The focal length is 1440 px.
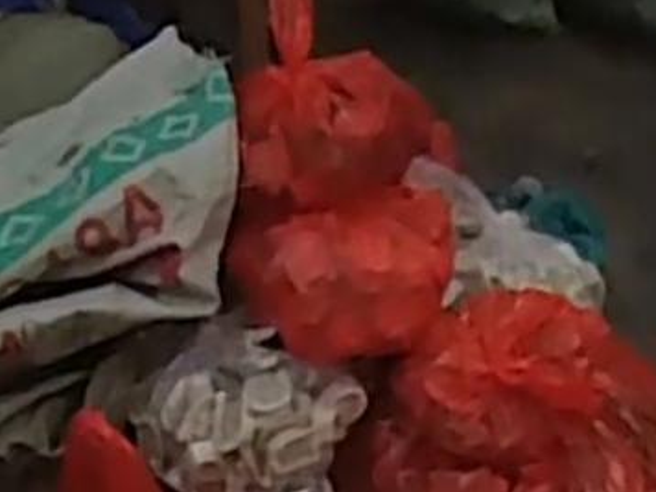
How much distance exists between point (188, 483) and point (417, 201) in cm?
34.2

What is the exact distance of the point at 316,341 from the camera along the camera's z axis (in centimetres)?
134.1

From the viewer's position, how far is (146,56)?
1.414 m

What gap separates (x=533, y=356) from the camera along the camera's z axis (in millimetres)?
1339

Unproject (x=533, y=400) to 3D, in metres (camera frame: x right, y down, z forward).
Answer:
(0.185, 0.141, 1.321)

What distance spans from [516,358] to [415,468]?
0.464 ft

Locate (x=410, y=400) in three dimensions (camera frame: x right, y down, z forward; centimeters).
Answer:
(7.7, 14.6, 136.2)

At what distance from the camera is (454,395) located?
1.307 m

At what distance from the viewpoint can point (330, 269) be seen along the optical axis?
1327 mm

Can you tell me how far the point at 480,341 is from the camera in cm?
133.8

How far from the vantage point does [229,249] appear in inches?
52.97

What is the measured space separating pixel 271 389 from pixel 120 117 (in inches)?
12.11

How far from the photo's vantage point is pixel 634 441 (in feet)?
4.610

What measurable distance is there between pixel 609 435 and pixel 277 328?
0.330 metres

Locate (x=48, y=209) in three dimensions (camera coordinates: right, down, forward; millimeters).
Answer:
(-251, -33, 1283)

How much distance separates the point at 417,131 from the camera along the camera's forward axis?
1457 mm

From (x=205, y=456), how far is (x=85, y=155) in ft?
0.982
